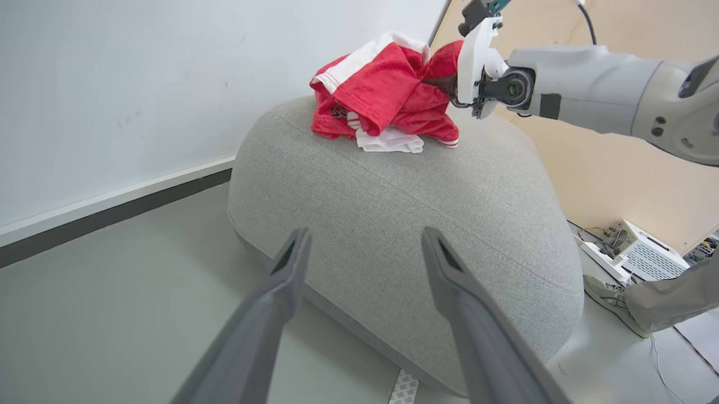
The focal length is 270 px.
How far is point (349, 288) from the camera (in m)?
0.396
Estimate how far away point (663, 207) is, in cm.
114.5
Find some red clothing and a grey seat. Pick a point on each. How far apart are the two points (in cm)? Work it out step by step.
Red clothing: pixel (387, 92), depth ≈ 35.6 cm
Grey seat: pixel (405, 212), depth ≈ 34.5 cm
Difference across the image ≈ 15.9 cm
Depth difference = 35.6 - 34.5 = 1.1 cm
Total distance = √(difference across the image² + depth difference²) = √(15.9² + 1.1²) = 15.9 cm
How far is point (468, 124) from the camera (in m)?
0.538
